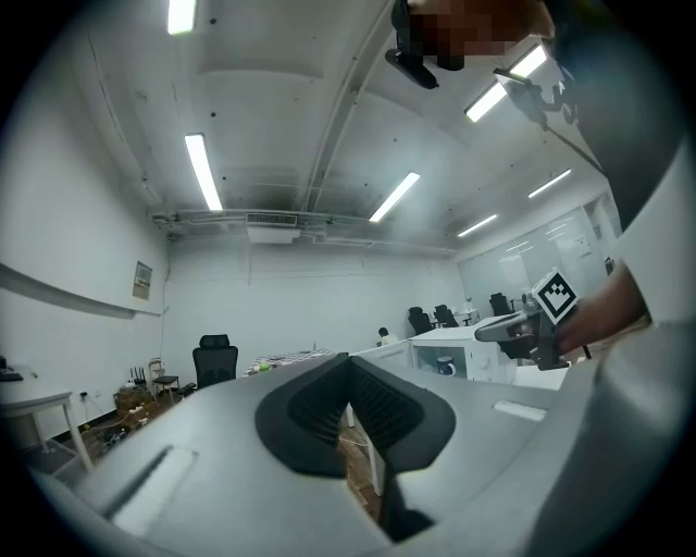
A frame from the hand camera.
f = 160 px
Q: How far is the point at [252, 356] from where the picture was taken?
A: 2.74 metres
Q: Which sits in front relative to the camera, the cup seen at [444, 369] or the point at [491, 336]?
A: the point at [491, 336]
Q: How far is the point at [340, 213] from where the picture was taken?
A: 4.09 metres
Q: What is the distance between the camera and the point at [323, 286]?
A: 3.68 metres
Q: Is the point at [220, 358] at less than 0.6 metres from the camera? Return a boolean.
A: false
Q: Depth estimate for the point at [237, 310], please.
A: 2.86 metres
